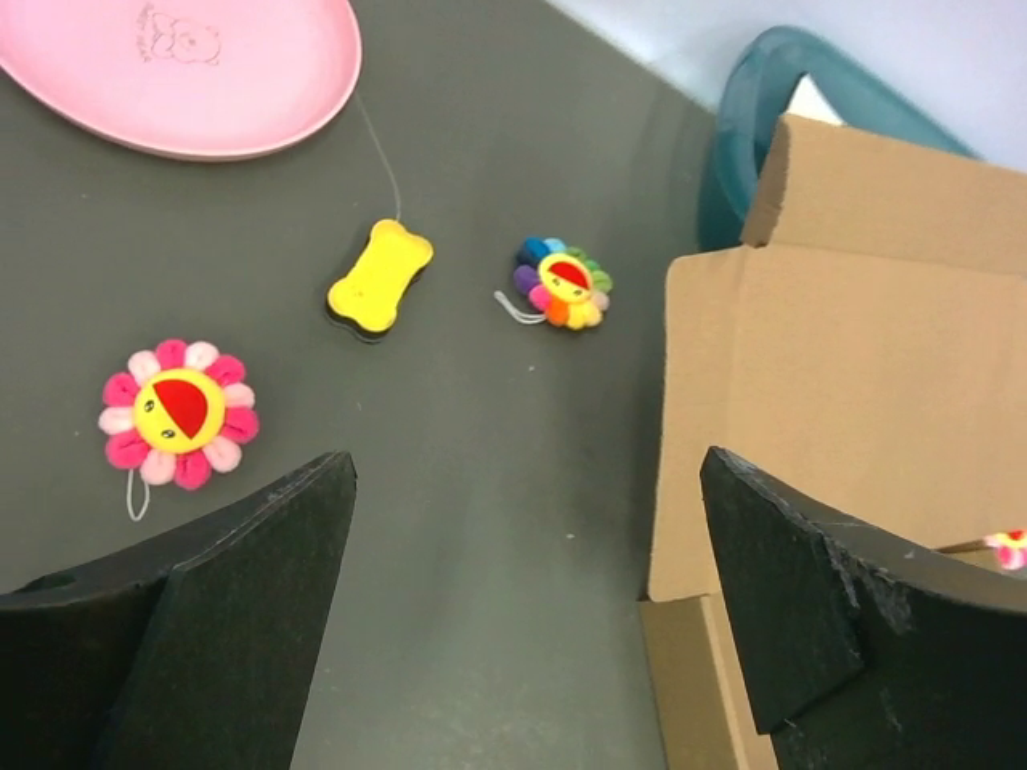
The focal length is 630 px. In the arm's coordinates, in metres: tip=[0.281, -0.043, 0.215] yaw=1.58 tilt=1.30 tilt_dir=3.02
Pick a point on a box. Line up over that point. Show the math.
Box: at (846, 348)
Spot straight below the gripper: (363, 563)
Error right in the picture: about 0.230 m
Error up in the picture: about 0.115 m
Picture right, in the arm's axes = (cos(yaw), sin(yaw)) = (cos(1.58), sin(1.58)) = (-0.009, 1.000)
Picture up, in the arm's axes = (-sin(yaw), cos(yaw)) = (-1.000, -0.009)
Move = error right * picture right + error up * picture up = 0.230 * (-0.009, 1.000) + 0.115 * (-1.000, -0.009) = (-0.117, 0.229) m
New position = tip + move = (0.281, -0.043) + (-0.117, 0.229) = (0.164, 0.186) m
Length of the move = sqrt((-0.117)^2 + 0.229^2) = 0.257 m
Lined up to begin with (within 0.02 m)? 0.257 >= 0.02, so no
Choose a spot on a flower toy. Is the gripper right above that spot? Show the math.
Flower toy: at (562, 281)
Spot straight below the gripper: (363, 563)
Error right in the picture: about 0.106 m
Error up in the picture: about 0.182 m
Picture right, in the arm's axes = (cos(yaw), sin(yaw)) = (cos(1.58), sin(1.58)) = (-0.009, 1.000)
Picture up, in the arm's axes = (-sin(yaw), cos(yaw)) = (-1.000, -0.009)
Move = error right * picture right + error up * picture up = 0.106 * (-0.009, 1.000) + 0.182 * (-1.000, -0.009) = (-0.183, 0.104) m
New position = tip + move = (0.281, -0.043) + (-0.183, 0.104) = (0.098, 0.061) m
Length of the move = sqrt((-0.183)^2 + 0.104^2) = 0.210 m
Lined up (within 0.02 m)? 0.210 >= 0.02, so no
